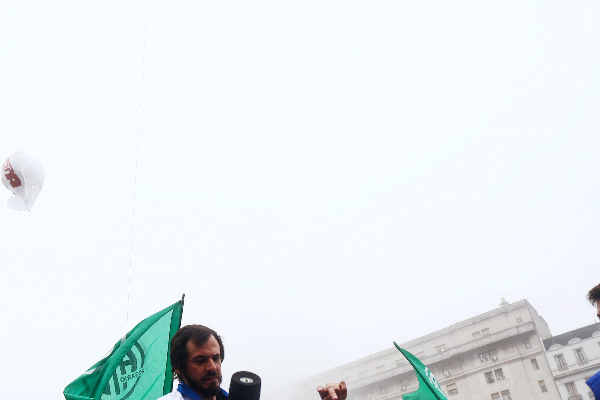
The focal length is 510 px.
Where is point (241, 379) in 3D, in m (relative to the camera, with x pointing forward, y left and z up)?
(1.97, 0.24, -0.73)

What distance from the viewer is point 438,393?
7297 mm

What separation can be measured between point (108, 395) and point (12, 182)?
6.21 meters

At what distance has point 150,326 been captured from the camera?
21.2 ft

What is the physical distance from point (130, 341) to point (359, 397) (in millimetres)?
54078

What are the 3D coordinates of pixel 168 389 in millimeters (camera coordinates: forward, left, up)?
(5934, 1658, -2380)

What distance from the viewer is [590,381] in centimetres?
280

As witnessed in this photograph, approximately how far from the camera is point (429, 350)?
179 ft

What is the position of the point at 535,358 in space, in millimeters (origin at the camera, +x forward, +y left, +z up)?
(48286, -21331, -14949)

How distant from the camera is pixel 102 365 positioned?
608 cm

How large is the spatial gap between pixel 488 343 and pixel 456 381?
16.1 feet

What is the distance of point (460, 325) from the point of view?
5434 cm

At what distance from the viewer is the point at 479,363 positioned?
50.5 meters

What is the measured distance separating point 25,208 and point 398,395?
50022 millimetres

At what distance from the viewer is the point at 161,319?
6.51 meters

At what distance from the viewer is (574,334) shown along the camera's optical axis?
53.9 m
